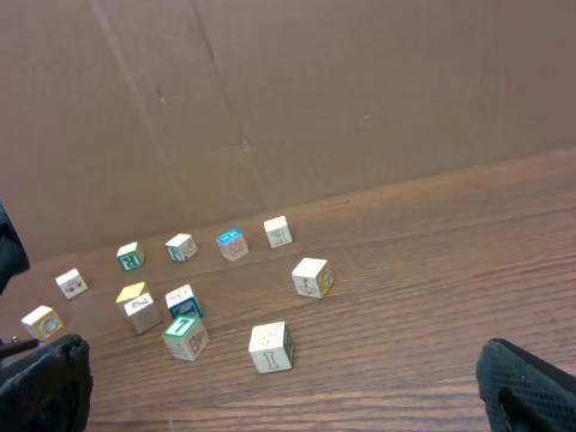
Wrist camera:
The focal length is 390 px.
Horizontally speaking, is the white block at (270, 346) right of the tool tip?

No

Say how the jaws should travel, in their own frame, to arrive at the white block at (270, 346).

Left by 0.020 metres, down by 0.165 metres and forward by 0.179 metres

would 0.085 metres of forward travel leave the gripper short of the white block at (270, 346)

Yes

